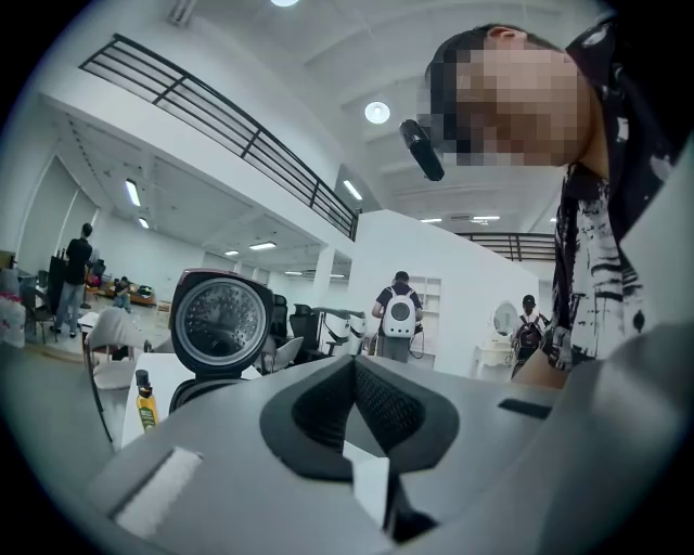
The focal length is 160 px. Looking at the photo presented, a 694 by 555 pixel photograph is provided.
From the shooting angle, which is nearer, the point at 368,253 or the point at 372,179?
the point at 368,253

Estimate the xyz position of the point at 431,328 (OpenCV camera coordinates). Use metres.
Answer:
(1.523, 1.001, 2.794)

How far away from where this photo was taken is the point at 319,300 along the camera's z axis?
319.0 centimetres

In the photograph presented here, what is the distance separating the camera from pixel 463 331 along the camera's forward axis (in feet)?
8.369

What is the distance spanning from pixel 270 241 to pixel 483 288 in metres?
4.924

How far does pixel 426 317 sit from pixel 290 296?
5.190 meters

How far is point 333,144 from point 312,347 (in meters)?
4.624

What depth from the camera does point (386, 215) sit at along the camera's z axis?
399.5cm

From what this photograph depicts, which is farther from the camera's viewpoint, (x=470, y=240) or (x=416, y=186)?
(x=416, y=186)

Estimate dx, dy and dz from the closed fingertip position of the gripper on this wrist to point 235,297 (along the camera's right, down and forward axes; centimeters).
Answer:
(-30.2, 0.4, 26.4)

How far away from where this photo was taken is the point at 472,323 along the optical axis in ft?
8.269

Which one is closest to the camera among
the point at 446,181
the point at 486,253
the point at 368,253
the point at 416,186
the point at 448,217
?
the point at 486,253

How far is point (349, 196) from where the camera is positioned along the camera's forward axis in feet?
18.197

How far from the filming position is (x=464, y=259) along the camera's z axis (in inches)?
111.18

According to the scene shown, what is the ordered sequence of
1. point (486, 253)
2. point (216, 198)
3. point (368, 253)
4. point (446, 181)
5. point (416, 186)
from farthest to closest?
point (416, 186) → point (446, 181) → point (368, 253) → point (486, 253) → point (216, 198)

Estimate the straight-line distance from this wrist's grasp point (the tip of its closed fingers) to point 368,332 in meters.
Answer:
3.446

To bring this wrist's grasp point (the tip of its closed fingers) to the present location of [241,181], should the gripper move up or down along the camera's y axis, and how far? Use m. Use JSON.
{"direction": "up", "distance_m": 1.318}

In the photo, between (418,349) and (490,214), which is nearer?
(418,349)

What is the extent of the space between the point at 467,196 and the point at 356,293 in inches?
234.84

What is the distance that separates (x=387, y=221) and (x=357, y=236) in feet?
2.950

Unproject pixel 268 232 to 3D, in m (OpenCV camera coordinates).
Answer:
(-1.920, -1.023, 3.596)

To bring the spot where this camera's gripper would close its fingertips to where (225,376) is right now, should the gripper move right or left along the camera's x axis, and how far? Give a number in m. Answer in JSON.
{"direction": "left", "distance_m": 0.342}

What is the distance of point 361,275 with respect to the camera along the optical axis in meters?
3.895

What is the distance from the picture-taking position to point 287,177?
2.649 m

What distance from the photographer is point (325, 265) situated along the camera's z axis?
11.175 ft

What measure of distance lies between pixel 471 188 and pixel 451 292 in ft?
16.133

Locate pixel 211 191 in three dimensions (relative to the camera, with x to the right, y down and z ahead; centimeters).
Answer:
(-230.0, -141.4, 208.9)
